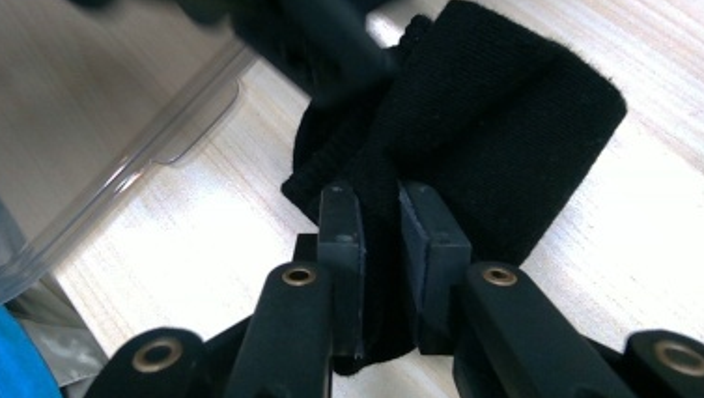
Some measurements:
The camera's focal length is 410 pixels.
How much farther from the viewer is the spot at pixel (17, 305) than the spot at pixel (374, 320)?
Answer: 12.8 cm.
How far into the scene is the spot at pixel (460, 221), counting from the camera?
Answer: 8.9 cm.
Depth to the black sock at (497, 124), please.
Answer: 8.8 cm.
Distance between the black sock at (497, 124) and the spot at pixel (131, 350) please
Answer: 7.9 cm.
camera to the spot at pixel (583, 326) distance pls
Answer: 12.5 cm.
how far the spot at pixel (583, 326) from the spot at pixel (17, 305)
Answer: 26.6 cm.
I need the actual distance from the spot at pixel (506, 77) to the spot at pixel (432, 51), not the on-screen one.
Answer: 1.6 cm.
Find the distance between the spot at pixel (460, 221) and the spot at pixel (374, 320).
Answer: 2.8 cm.
